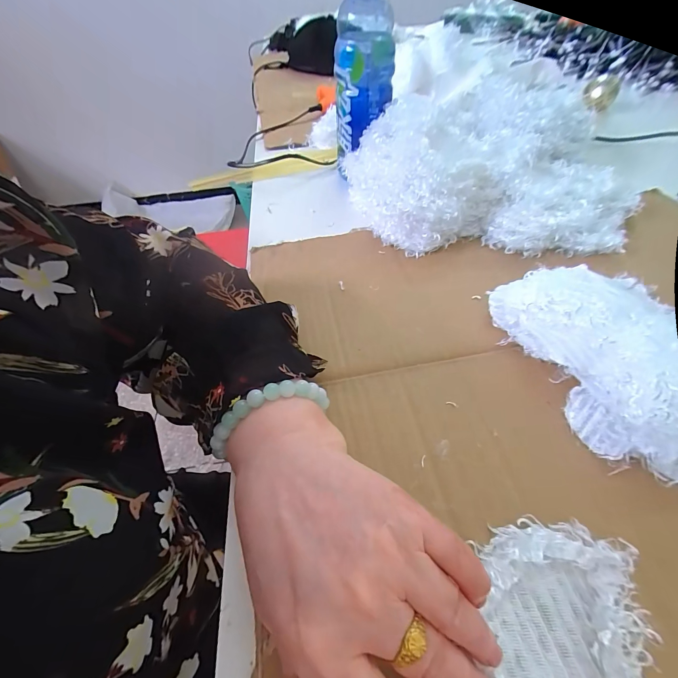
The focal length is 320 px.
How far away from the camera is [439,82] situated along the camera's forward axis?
0.548m

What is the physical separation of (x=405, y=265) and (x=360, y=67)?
229 mm

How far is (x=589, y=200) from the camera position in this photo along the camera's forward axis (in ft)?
1.101

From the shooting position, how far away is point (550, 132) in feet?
1.192

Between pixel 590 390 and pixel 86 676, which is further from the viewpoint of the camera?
pixel 590 390

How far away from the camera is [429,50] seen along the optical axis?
550 millimetres

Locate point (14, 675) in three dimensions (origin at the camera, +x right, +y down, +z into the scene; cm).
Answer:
(-12.1, 12.5, 11.9)

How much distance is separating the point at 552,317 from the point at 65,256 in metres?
0.297

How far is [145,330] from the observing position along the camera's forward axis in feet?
0.674

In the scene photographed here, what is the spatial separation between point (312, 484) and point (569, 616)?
0.472 ft

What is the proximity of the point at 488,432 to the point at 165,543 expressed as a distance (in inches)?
8.14

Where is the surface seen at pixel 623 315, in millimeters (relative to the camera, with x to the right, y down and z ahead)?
(195, -16, 218)

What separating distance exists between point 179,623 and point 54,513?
0.394 ft

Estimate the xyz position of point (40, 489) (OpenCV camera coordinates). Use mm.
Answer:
(-133, 67, 142)

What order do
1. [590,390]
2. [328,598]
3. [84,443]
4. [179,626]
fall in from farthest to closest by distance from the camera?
1. [590,390]
2. [179,626]
3. [84,443]
4. [328,598]

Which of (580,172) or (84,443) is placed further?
(580,172)

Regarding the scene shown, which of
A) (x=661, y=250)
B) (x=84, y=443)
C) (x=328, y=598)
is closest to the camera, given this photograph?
(x=328, y=598)

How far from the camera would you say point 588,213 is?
328 mm

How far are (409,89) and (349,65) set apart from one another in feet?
0.786

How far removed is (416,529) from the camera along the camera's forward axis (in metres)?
0.135

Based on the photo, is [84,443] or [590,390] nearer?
[84,443]

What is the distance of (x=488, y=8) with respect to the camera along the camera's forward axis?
4.192 feet

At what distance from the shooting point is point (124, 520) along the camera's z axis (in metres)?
0.160
